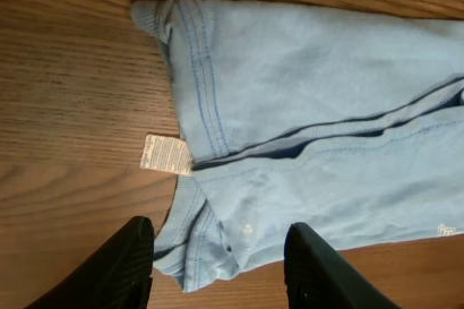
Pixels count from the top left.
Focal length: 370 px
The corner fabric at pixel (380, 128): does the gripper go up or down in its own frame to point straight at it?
Down

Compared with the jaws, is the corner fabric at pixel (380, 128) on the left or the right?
Right

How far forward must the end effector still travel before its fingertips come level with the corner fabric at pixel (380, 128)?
Approx. 12.3 centimetres

